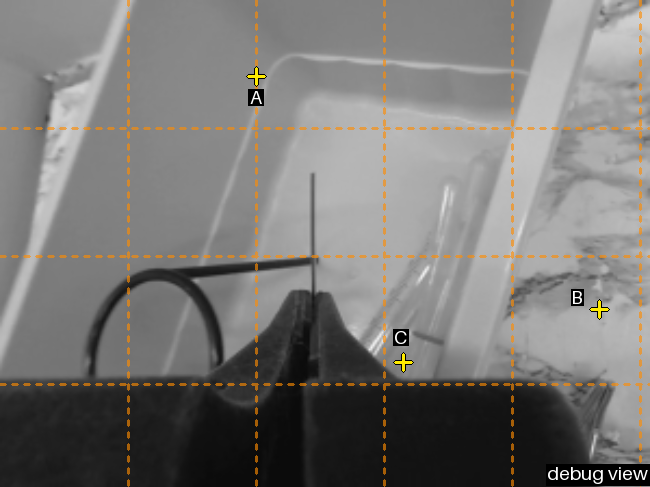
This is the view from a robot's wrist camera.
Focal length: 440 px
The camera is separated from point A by 295 millimetres.
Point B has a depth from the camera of 228 millimetres.
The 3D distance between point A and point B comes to 250 millimetres.
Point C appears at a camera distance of 261 millimetres.
